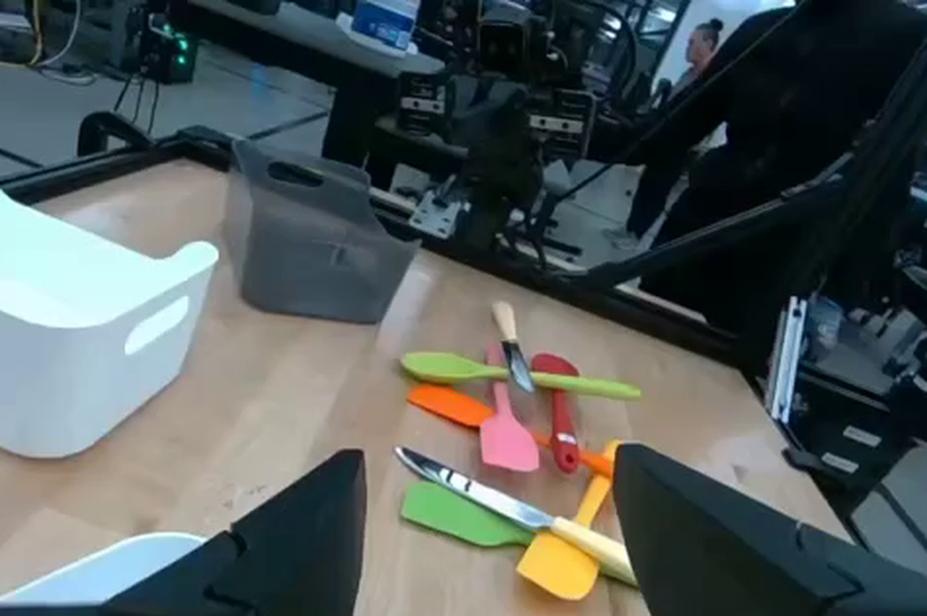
depth reading for the grey bin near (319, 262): 47.4 centimetres
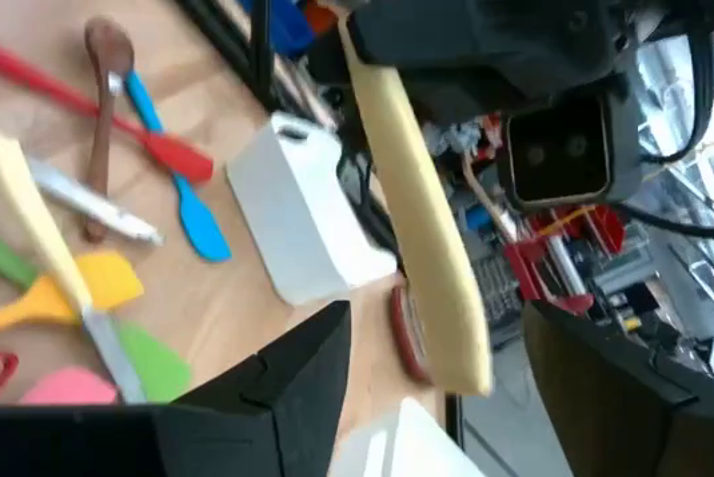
depth reading for the brown spoon: 37.9 centimetres
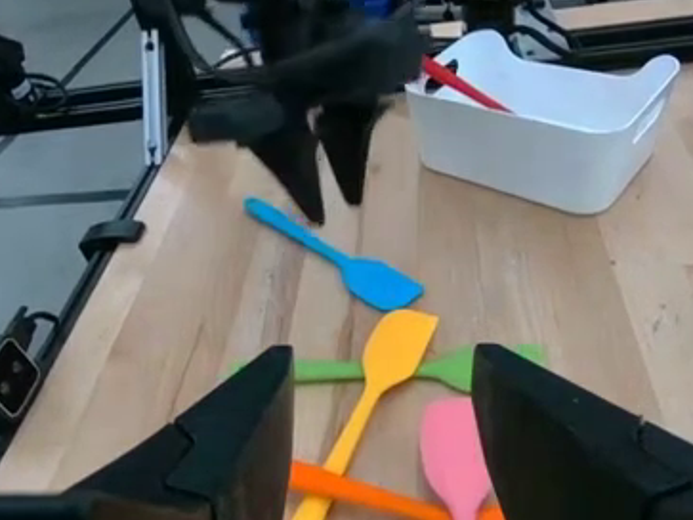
depth reading for the green spatula near (447, 368): 40.8 centimetres
